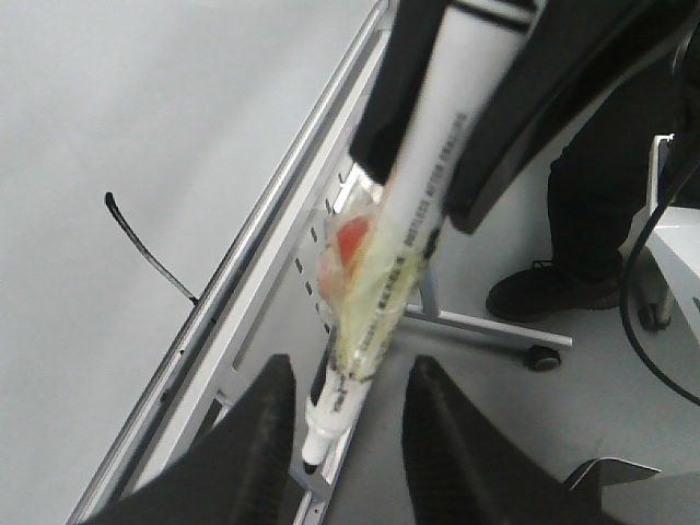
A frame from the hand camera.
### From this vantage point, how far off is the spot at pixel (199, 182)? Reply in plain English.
The distance from the camera to the spot at pixel (199, 182) is 357 mm.

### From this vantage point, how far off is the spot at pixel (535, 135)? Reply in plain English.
The distance from the camera to the spot at pixel (535, 135) is 108 mm.

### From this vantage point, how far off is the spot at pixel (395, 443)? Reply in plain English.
The distance from the camera to the spot at pixel (395, 443) is 1120 mm.

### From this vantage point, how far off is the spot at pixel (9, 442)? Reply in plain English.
The distance from the camera to the spot at pixel (9, 442) is 257 mm.

